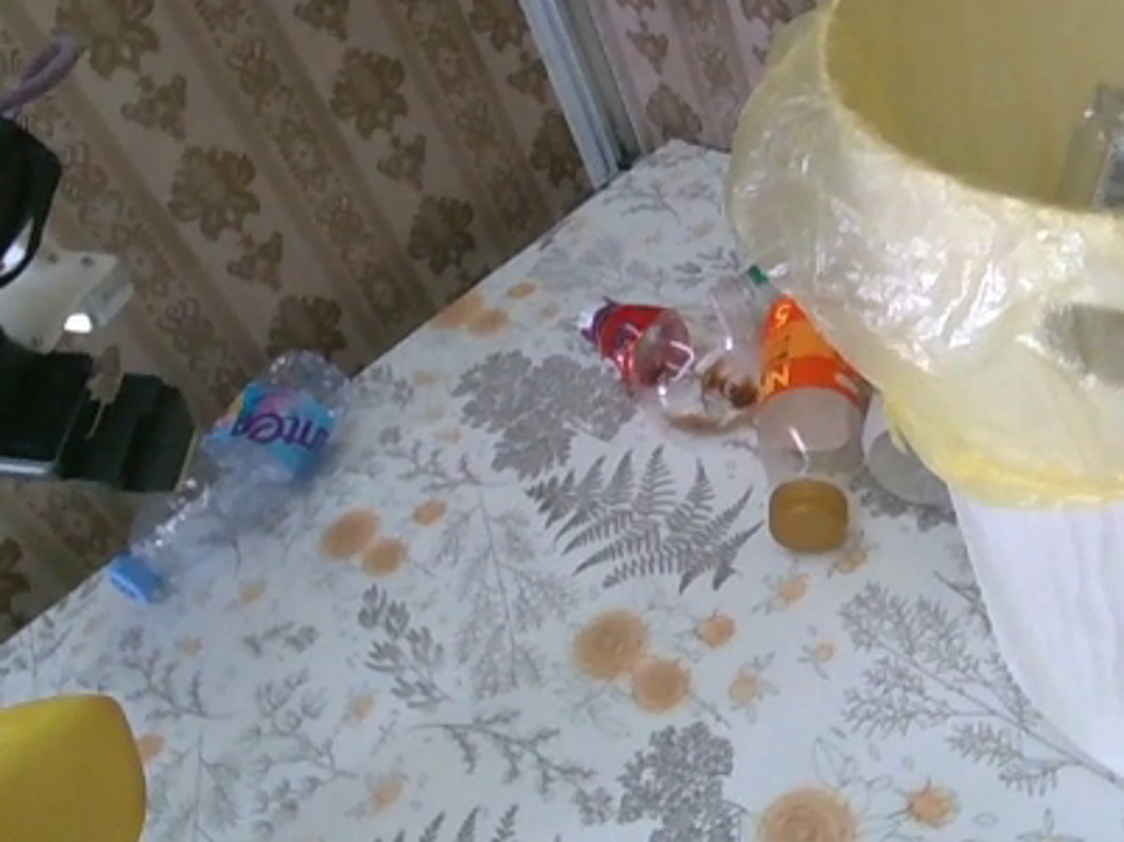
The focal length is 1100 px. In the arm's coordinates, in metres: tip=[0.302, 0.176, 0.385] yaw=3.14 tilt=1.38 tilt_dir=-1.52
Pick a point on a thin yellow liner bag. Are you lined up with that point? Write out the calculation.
Thin yellow liner bag: pixel (940, 331)
Spot straight below the gripper: below the picture
Offset right in the picture ≈ 0.044 m
Offset up in the picture ≈ 0.171 m
Picture right, in the arm's axes = (cos(yaw), sin(yaw)) = (cos(3.14), sin(3.14)) = (-1.000, 0.002)
Picture up, in the arm's axes = (-sin(yaw), cos(yaw)) = (-0.002, -1.000)
Move = offset right * picture right + offset up * picture up = 0.044 * (-1.000, 0.002) + 0.171 * (-0.002, -1.000) = (-0.044, -0.171) m
Goal = tip + move = (0.302, 0.176) + (-0.044, -0.171) = (0.258, 0.005) m
Distance to move = sqrt((-0.044)^2 + (-0.171)^2) = 0.177 m
Lined up (within 0.02 m)? 0.177 >= 0.02, so no
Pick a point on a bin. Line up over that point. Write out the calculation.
Bin: pixel (1108, 359)
Spot straight below the gripper: below the picture
Offset right in the picture ≈ 0.080 m
Offset up in the picture ≈ 0.152 m
Picture right, in the arm's axes = (cos(yaw), sin(yaw)) = (cos(3.14), sin(3.14)) = (-1.000, 0.002)
Picture up, in the arm's axes = (-sin(yaw), cos(yaw)) = (-0.002, -1.000)
Move = offset right * picture right + offset up * picture up = 0.080 * (-1.000, 0.002) + 0.152 * (-0.002, -1.000) = (-0.080, -0.152) m
Goal = tip + move = (0.302, 0.176) + (-0.080, -0.152) = (0.222, 0.024) m
Distance to move = sqrt((-0.080)^2 + (-0.152)^2) = 0.172 m
Lined up before moving (within 0.02 m)? 0.172 >= 0.02, so no
